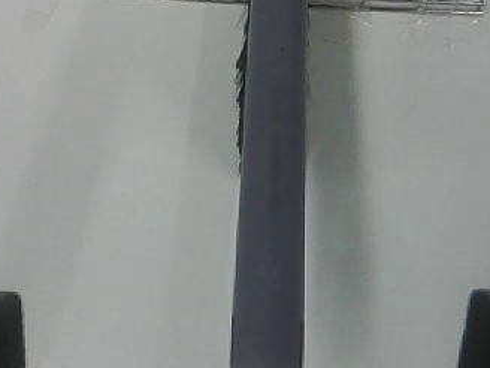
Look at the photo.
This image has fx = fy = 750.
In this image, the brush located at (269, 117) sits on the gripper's right.
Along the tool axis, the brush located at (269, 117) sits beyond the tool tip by 0.186 meters.
